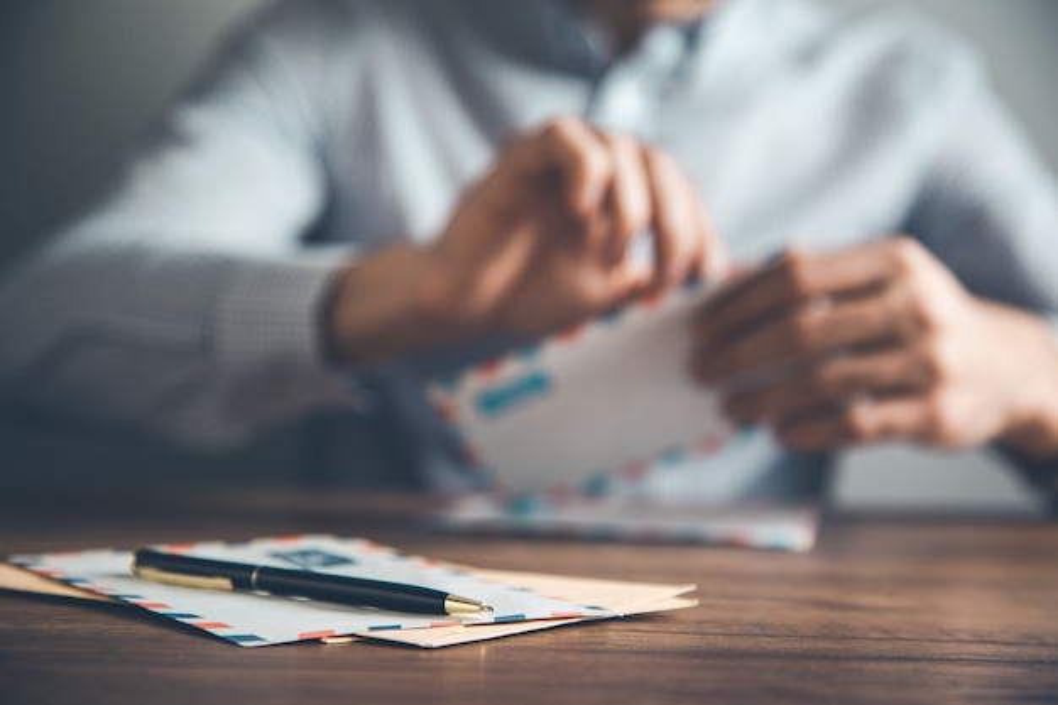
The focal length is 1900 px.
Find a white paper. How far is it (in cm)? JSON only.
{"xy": [299, 612], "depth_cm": 66.5}
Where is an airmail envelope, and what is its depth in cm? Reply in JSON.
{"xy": [588, 401], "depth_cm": 107.6}
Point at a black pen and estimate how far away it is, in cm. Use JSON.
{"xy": [298, 585], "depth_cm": 67.6}
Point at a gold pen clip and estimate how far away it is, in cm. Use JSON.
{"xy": [181, 579], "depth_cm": 70.6}
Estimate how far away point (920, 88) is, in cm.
155.7
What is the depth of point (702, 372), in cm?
107.9
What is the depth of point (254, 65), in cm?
152.4
